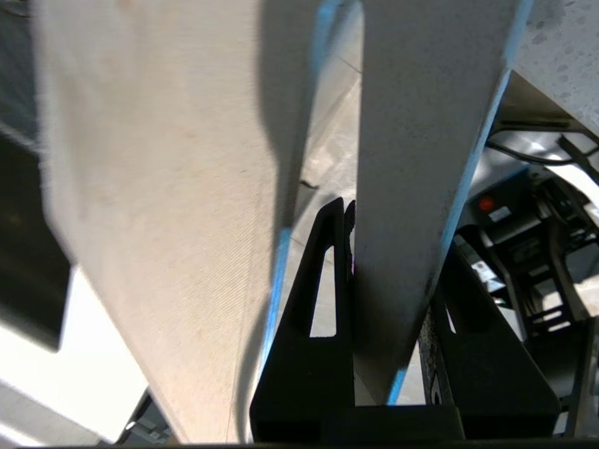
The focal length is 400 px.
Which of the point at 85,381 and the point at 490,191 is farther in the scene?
the point at 490,191

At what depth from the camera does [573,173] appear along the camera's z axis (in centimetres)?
67.2

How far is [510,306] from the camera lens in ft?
2.851

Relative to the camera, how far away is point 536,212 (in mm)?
760

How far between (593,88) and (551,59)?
0.070ft

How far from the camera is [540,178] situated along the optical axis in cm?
70.7

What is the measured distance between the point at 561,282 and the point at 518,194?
0.185 m

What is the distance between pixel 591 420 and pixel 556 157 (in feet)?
1.387

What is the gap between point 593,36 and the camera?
142mm

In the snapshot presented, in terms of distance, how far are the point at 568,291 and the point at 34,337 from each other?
0.823 m

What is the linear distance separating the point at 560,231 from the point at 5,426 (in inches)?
38.74

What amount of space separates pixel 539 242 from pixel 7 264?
88.9 cm

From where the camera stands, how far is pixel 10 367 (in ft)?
1.740

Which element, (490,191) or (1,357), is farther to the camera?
(490,191)

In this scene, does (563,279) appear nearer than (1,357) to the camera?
No

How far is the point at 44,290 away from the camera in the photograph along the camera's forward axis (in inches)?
20.20

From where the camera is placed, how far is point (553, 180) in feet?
2.349

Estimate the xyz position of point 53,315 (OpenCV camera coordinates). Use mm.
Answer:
(-289, 108, 501)

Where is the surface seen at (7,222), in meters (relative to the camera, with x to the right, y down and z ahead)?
(-0.372, -0.002, 0.546)

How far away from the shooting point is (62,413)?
0.564 metres

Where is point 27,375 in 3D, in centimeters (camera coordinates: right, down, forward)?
(-33.7, 18.8, 52.8)
